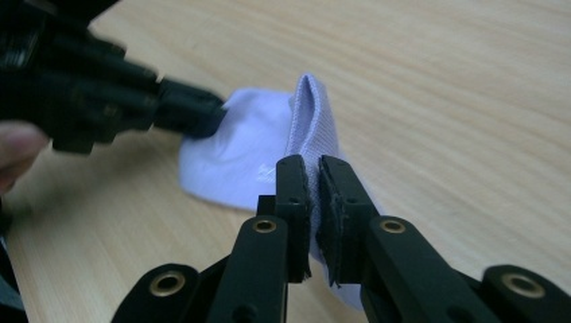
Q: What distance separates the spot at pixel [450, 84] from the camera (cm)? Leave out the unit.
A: 16.8
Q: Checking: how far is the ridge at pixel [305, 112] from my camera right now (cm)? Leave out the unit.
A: 13.0
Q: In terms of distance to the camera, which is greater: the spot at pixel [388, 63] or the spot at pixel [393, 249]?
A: spot at pixel [388, 63]
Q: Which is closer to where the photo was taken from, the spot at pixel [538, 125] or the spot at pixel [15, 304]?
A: spot at pixel [538, 125]
